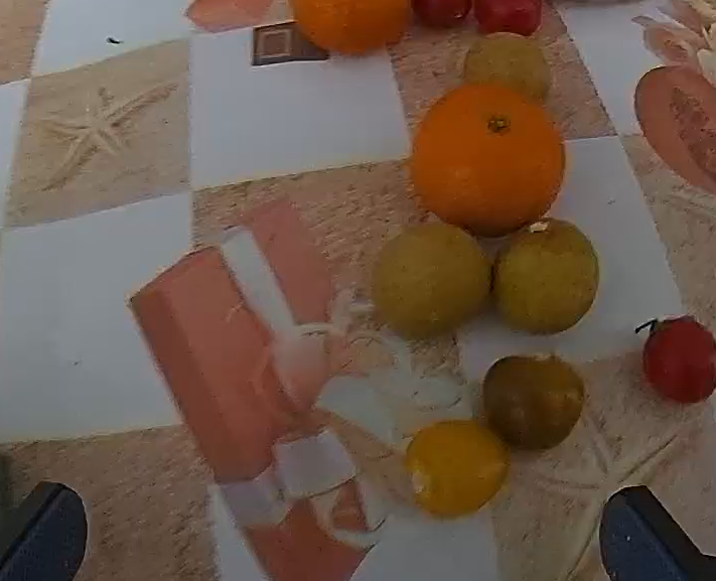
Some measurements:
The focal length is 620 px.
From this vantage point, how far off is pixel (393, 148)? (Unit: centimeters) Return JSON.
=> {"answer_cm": 17.5}
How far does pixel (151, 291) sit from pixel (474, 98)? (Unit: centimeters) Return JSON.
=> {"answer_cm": 9.7}
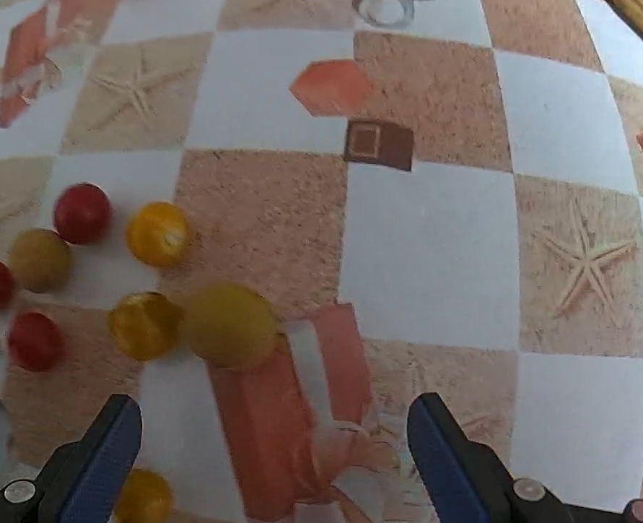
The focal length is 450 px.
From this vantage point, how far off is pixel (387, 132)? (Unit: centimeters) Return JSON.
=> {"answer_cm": 16.5}
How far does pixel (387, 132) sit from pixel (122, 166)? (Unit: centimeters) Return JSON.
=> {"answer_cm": 10.6}
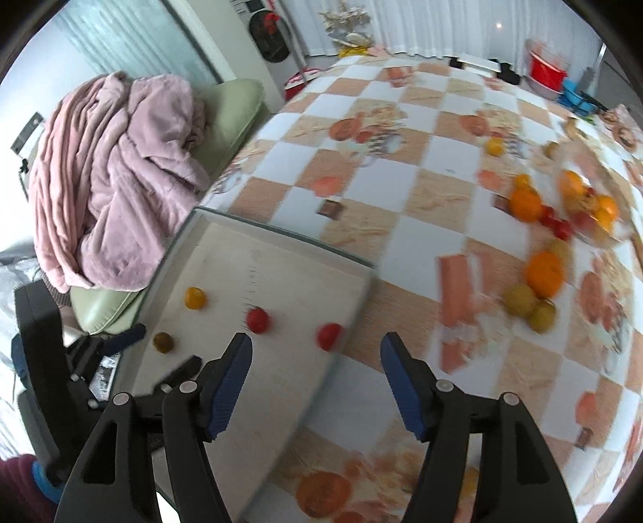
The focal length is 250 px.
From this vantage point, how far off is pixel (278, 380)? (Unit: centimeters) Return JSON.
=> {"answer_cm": 18.5}
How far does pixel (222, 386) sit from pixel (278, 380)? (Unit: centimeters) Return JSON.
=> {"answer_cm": 11.8}
